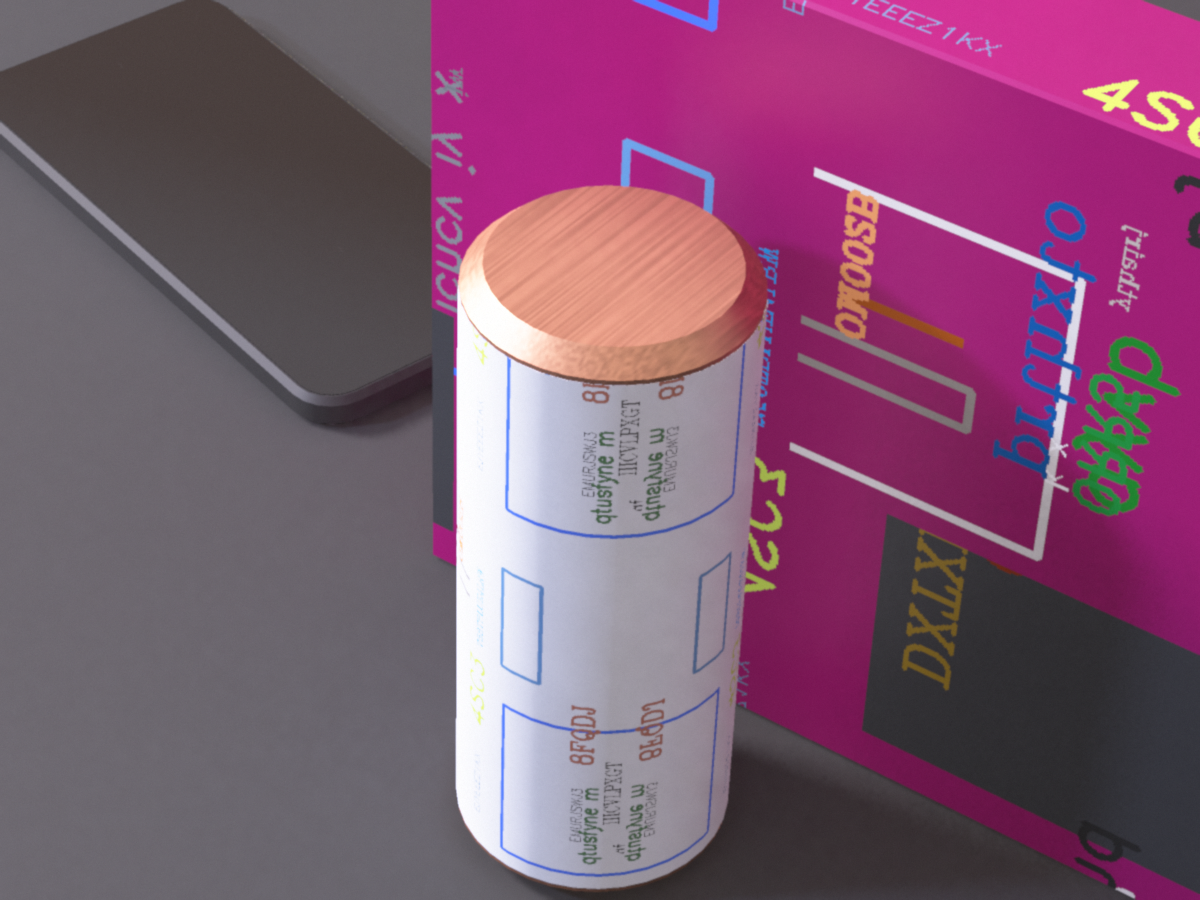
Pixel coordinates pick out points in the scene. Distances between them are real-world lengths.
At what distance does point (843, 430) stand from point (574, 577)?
0.217 ft

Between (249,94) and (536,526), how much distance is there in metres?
0.276

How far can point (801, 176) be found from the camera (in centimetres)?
58.6

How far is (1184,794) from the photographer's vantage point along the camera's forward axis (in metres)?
0.615

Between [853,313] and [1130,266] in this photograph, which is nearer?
[1130,266]

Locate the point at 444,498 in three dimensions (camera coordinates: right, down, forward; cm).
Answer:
(-3.2, 1.0, 69.4)

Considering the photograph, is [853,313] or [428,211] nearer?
[853,313]

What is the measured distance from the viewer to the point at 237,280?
764mm

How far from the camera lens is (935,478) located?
608mm

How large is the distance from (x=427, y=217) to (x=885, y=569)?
198 mm

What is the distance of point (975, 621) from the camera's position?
2.041 ft

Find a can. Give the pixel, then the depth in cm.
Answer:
(603,530), 57.1 cm

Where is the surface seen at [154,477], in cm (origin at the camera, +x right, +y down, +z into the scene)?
(-9.7, 0.6, 72.4)

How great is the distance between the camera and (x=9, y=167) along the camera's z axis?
808 mm

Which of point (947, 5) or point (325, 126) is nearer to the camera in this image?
point (947, 5)

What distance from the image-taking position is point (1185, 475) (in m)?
0.573

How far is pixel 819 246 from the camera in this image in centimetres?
59.3

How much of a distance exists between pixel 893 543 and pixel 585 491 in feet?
0.270
